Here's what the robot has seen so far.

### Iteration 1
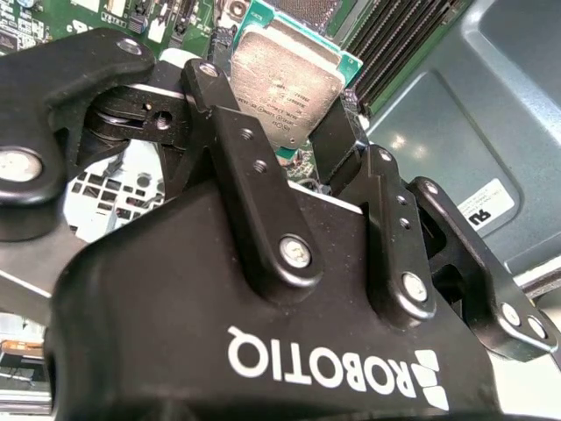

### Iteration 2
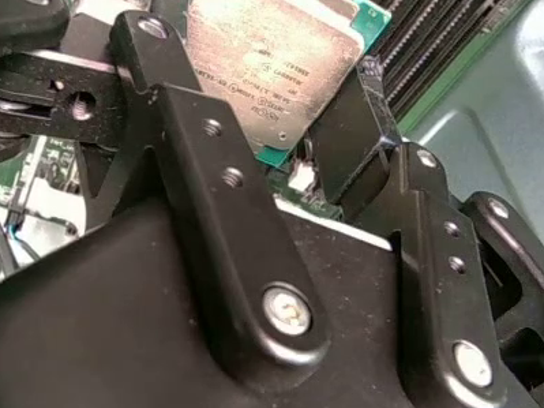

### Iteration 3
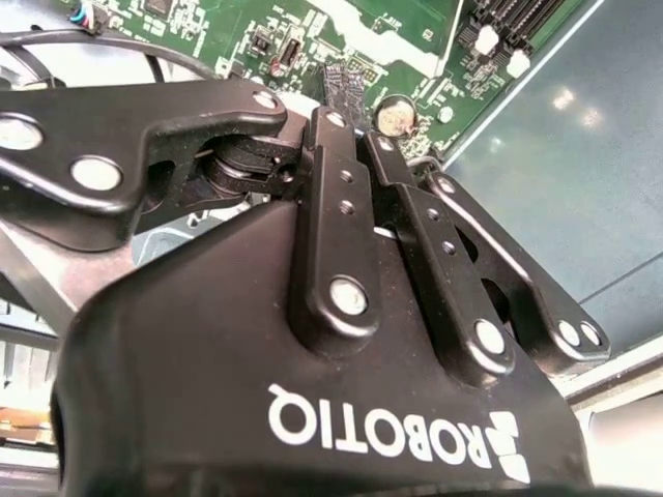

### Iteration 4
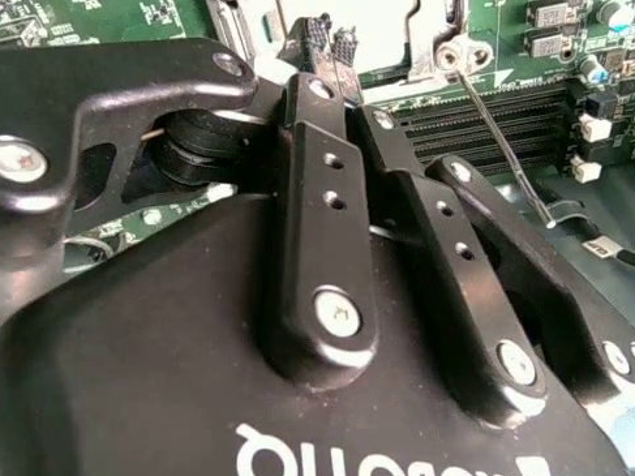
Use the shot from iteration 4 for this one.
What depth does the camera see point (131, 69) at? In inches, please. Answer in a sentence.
The camera is separated from point (131, 69) by 3.9 inches.
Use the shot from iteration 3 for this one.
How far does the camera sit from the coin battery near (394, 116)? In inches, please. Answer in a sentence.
From where the picture was taken, the coin battery near (394, 116) is about 8.2 inches away.
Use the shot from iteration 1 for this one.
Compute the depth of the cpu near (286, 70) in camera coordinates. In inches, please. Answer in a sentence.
From where the picture was taken, the cpu near (286, 70) is about 5.7 inches away.
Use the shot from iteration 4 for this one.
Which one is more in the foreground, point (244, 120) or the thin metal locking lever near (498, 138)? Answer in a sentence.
When point (244, 120) and the thin metal locking lever near (498, 138) are compared by distance to the camera, the closer is point (244, 120).
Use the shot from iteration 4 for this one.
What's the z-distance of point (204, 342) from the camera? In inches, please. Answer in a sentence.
Looking through the camera, point (204, 342) is about 2.6 inches away.
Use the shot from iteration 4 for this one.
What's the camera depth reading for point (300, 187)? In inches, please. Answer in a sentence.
From the look of it, point (300, 187) is 3.5 inches from the camera.
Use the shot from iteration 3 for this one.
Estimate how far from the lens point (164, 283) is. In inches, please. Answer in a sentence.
The depth of point (164, 283) is 2.6 inches.
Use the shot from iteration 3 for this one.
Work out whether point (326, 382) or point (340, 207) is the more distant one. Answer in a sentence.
In terms of distance to the camera, between point (326, 382) and point (340, 207) the larger belongs to point (340, 207).
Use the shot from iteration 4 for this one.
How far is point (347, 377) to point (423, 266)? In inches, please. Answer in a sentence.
The distance separating point (347, 377) and point (423, 266) is roughly 1.3 inches.
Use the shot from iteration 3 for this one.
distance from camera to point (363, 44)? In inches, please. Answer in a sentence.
Looking through the camera, point (363, 44) is about 7.4 inches away.
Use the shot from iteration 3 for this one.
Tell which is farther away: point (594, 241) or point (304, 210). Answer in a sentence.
In terms of distance to the camera, between point (594, 241) and point (304, 210) the larger belongs to point (594, 241).
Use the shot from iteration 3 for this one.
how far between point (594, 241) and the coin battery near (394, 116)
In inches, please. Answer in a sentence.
Between point (594, 241) and the coin battery near (394, 116), the distance is 4.4 inches.
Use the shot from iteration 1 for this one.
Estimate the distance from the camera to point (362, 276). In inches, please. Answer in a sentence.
The depth of point (362, 276) is 3.4 inches.
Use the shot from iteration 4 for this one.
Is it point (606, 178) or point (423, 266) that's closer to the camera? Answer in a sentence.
Between point (606, 178) and point (423, 266), the one that comes first in depth is point (423, 266).
